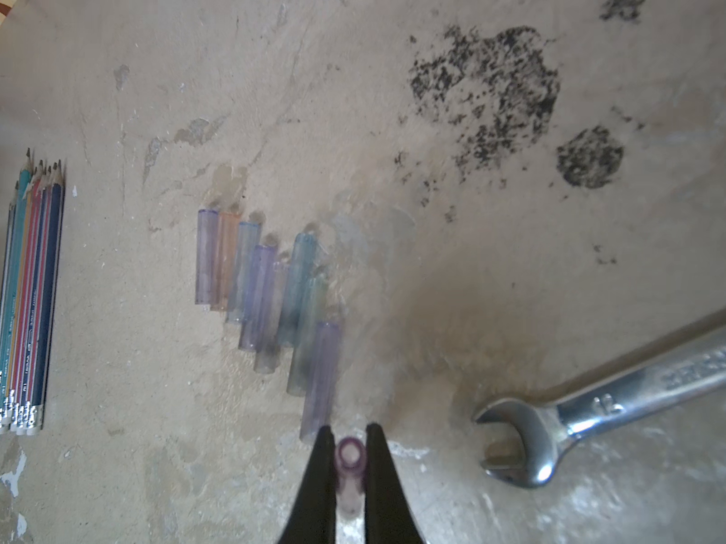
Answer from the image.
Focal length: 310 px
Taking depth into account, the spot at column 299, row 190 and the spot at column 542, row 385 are 12.2 cm apart.
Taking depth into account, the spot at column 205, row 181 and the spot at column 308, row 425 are 13.3 cm apart.
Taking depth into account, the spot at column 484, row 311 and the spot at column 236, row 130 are 14.9 cm apart.
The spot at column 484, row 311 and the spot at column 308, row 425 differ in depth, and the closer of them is the spot at column 484, row 311.
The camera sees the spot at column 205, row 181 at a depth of 16.7 cm.
